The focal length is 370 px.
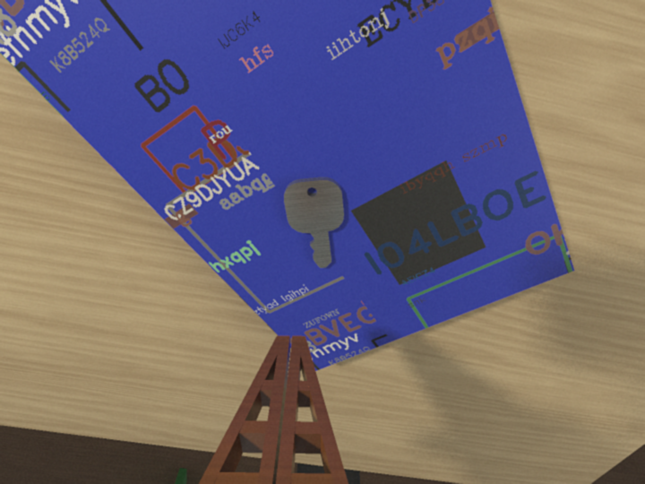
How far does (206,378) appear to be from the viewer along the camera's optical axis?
0.250 m

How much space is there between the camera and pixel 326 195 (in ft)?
0.476

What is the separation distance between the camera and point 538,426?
10.86 inches

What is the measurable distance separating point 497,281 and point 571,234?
0.049m

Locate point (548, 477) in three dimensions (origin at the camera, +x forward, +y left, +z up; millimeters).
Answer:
(319, -197, -205)

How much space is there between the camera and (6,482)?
189.5 centimetres

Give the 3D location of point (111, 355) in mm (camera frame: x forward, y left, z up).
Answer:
(238, 138, -74)

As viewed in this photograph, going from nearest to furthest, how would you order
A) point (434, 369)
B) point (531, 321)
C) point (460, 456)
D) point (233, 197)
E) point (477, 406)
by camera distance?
point (233, 197)
point (531, 321)
point (434, 369)
point (477, 406)
point (460, 456)

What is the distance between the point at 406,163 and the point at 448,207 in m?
0.027

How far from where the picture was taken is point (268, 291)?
0.582 feet

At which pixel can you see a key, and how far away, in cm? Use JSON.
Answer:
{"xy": [315, 212], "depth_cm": 14.9}

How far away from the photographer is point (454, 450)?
29.7 cm

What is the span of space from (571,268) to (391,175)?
3.84 inches

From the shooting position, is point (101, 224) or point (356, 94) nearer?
point (356, 94)

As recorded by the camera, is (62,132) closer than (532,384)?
Yes

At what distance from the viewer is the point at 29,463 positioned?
1.781m

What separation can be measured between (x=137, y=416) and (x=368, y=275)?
0.225 m

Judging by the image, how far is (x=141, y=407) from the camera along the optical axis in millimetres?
270

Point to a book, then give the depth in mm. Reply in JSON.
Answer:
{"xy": [309, 112], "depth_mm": 130}
